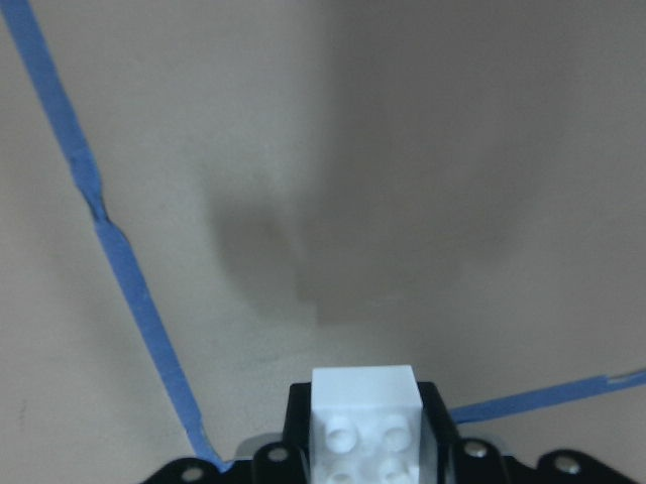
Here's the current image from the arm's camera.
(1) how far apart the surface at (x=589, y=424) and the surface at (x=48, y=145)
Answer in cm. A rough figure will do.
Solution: 25 cm
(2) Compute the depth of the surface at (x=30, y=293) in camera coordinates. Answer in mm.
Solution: 182 mm
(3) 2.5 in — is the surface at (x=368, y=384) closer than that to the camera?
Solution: no
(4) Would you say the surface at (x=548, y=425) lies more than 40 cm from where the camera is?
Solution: no
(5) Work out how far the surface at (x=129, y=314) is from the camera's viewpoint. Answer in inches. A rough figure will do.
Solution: 7 in
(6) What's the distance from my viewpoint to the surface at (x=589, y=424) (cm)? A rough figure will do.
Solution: 21 cm
